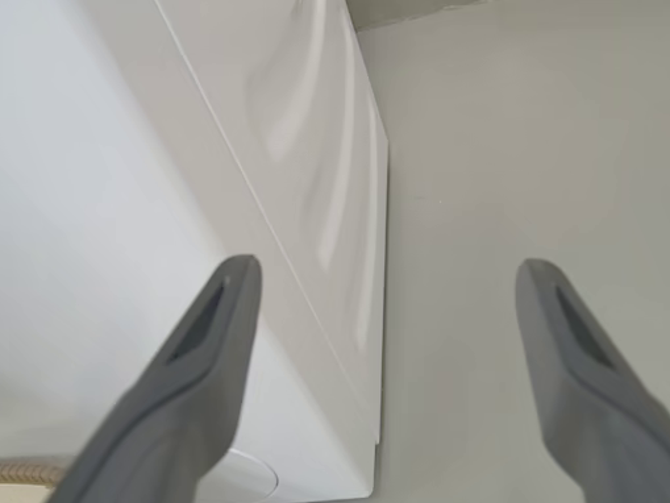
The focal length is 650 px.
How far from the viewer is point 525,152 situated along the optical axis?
0.668 metres

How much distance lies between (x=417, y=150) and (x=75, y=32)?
543 mm

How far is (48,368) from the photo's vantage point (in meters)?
0.360

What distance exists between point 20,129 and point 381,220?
0.421 m

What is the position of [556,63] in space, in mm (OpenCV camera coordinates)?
(268, -223, 750)

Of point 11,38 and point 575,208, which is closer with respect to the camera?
point 11,38

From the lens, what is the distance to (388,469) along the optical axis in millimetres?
487

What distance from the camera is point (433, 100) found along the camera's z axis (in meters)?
0.777

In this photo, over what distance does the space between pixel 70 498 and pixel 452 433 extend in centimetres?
44.9

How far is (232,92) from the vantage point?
309mm

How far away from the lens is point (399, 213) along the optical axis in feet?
2.173

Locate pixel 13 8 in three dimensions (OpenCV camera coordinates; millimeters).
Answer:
(-103, -77, 204)

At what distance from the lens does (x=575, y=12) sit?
2.678ft

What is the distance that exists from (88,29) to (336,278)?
10.48 inches

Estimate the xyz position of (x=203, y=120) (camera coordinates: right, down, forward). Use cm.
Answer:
(-5.6, -5.5, 27.6)

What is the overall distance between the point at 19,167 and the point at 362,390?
0.286m

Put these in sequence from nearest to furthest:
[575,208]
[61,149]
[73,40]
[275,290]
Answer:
1. [73,40]
2. [61,149]
3. [275,290]
4. [575,208]

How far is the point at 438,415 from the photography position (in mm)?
503

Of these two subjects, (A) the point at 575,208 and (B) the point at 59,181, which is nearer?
(B) the point at 59,181

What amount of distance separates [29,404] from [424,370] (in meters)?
0.285

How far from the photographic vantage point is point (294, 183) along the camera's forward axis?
1.252 ft

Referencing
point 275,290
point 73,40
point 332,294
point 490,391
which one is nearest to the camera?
point 73,40

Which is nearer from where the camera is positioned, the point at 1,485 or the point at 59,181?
the point at 59,181
